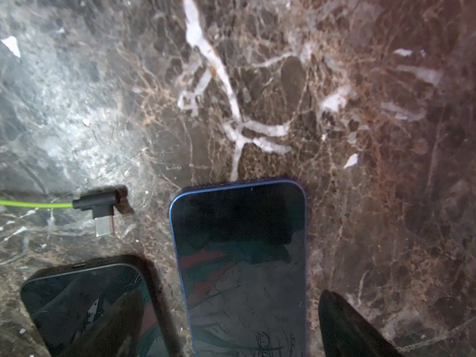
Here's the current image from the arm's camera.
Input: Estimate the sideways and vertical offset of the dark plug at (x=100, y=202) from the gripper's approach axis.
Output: It's 63 mm left and 31 mm up in the gripper's frame.
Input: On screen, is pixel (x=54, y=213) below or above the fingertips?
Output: In the image, pixel (x=54, y=213) is above the fingertips.
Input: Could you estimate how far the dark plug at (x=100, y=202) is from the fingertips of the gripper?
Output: About 76 mm from the dark plug at (x=100, y=202).
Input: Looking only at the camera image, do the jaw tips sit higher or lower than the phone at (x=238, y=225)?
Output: The jaw tips are lower in the camera image.
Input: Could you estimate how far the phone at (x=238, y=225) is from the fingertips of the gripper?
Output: About 35 mm from the phone at (x=238, y=225).
